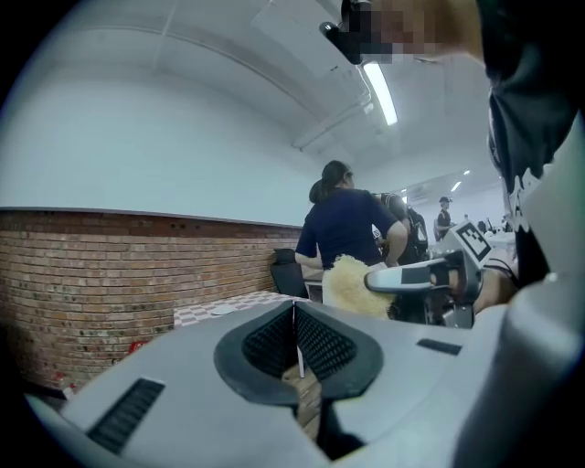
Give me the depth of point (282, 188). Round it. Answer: 6 feet
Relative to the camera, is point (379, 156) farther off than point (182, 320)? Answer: yep
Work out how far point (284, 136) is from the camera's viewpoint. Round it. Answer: 6 feet
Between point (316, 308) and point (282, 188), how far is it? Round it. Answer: 6 feet
